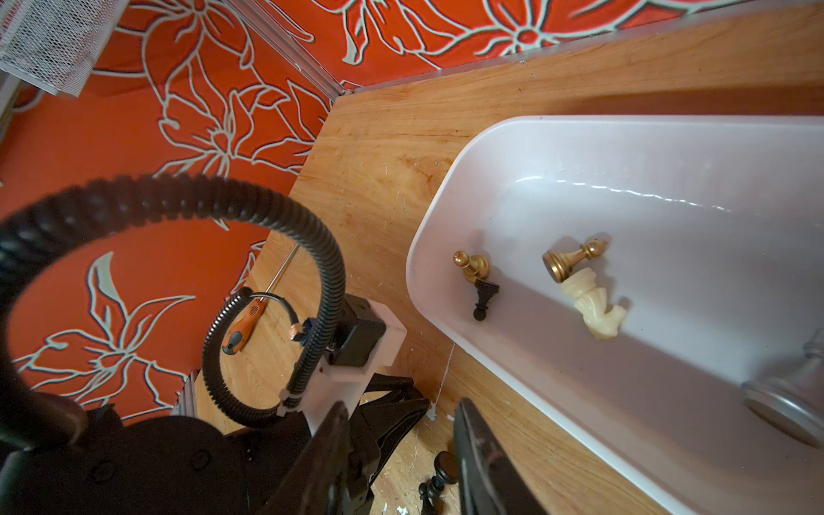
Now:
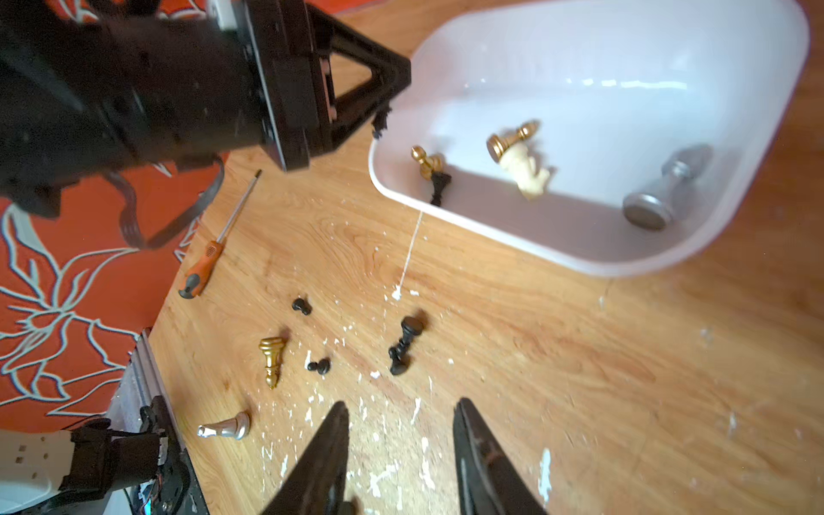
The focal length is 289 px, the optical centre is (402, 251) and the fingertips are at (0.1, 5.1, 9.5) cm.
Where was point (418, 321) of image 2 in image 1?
[454, 459]
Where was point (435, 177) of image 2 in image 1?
[480, 285]
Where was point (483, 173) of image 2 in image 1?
[538, 289]
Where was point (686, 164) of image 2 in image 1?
out of view
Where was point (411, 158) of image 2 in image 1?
[453, 263]
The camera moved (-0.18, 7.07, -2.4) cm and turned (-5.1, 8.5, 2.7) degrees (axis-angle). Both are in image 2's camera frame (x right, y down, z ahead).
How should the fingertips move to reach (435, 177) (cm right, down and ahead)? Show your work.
Match in image 1: (480, 285)
Lens distortion: small, but non-square pixels can throw off triangulation
Depth by eye ≈ 28.3 cm
Right of the camera ≈ 3.2 cm
Down from the camera ≈ -6.8 cm
From the fingertips = (right, down, depth) - fingertips = (3.2, -6.8, 28.3) - (0.1, 5.1, 9.5) = (3.1, -11.9, 18.8) cm
Would the fingertips close on that exact spot? no
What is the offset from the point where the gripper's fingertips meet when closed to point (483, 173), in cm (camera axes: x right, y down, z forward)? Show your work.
Match in image 1: (538, 289)
Lens distortion: small, but non-square pixels can throw off triangulation
Depth by eye ≈ 27.3 cm
Right of the camera ≈ 7.6 cm
Down from the camera ≈ -6.8 cm
From the fingertips = (right, down, depth) - fingertips = (7.6, -6.8, 27.3) - (0.1, 5.1, 9.5) = (7.5, -11.9, 17.8) cm
Would the fingertips close on that exact spot? no
